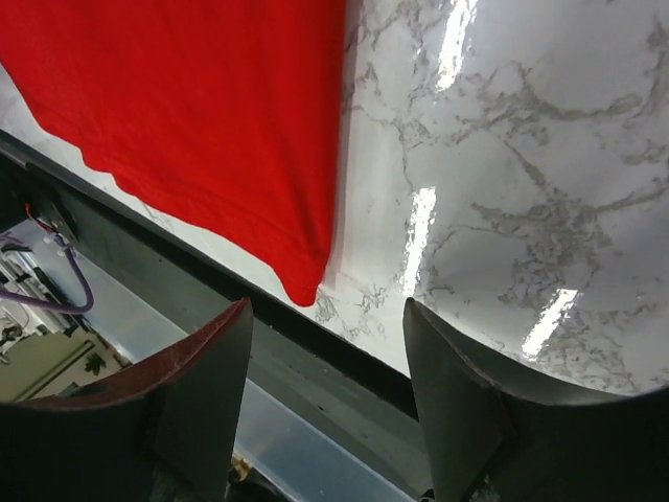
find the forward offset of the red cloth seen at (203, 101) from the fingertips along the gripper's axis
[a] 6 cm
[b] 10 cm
[a]
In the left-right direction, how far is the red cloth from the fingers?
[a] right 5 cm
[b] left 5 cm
[b]
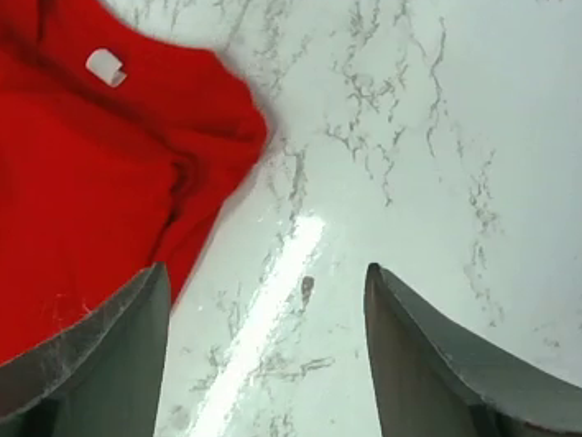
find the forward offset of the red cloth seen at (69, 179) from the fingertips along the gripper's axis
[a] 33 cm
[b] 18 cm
[b]
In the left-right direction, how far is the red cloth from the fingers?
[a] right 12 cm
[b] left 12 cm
[b]
